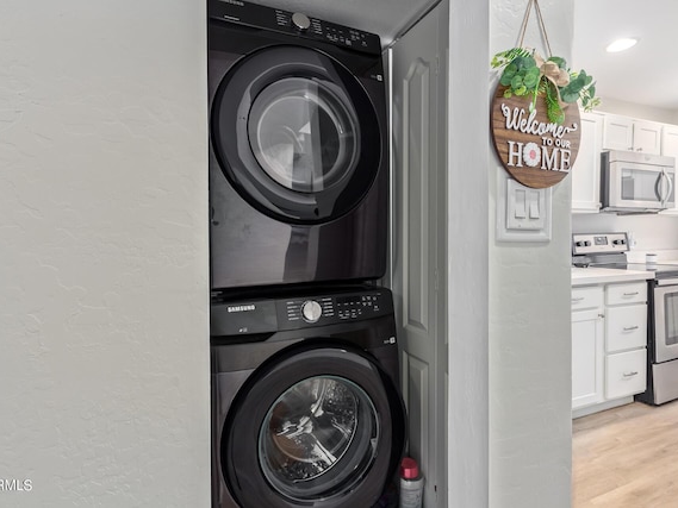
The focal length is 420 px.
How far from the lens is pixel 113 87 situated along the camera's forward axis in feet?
2.49

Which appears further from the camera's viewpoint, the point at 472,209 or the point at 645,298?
the point at 645,298

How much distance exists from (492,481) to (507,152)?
85 cm

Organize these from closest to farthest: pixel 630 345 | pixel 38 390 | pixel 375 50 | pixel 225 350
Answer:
pixel 38 390
pixel 225 350
pixel 375 50
pixel 630 345

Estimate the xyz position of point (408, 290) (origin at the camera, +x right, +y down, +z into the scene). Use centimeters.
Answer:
(23, 12, 141)

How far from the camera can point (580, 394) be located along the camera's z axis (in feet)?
9.56

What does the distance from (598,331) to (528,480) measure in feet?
7.40

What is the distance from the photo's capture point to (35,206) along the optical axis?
0.71 meters

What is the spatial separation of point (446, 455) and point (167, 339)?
0.84 meters

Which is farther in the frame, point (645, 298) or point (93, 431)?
point (645, 298)

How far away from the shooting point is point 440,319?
1.22 m

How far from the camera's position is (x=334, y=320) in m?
1.20

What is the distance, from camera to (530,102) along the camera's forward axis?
110 cm

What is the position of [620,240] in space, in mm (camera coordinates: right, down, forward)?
(2557, -120, 3875)

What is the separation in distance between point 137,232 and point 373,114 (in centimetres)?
82

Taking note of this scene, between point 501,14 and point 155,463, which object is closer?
point 155,463

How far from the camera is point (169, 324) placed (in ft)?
2.62

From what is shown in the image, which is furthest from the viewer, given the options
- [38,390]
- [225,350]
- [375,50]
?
[375,50]

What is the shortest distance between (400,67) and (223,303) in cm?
100

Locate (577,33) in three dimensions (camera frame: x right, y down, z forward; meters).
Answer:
(1.58, -1.46, 2.81)

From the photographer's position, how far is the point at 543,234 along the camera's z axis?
1.15m

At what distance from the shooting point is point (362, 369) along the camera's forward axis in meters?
1.18

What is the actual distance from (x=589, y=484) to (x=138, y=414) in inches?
90.6
